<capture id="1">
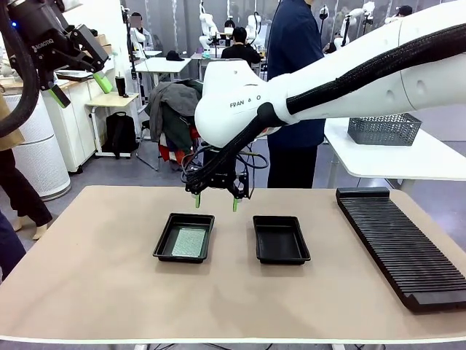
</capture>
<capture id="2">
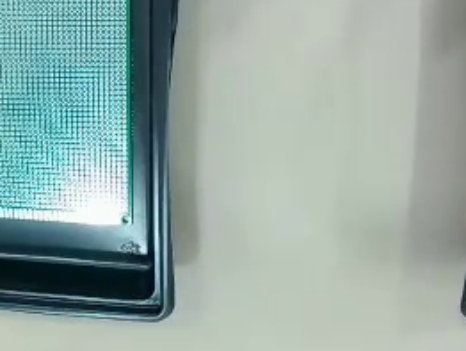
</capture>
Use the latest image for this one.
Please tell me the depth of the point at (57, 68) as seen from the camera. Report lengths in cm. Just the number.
27.2
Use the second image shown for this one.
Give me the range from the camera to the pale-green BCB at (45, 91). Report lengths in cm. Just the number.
27.6
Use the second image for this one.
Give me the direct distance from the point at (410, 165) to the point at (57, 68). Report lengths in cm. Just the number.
16.4
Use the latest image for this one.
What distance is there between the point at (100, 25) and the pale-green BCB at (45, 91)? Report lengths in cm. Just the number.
4.0
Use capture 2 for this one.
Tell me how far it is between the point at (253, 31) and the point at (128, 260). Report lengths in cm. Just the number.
12.3
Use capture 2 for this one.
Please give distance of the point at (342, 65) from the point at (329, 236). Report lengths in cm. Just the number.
8.0
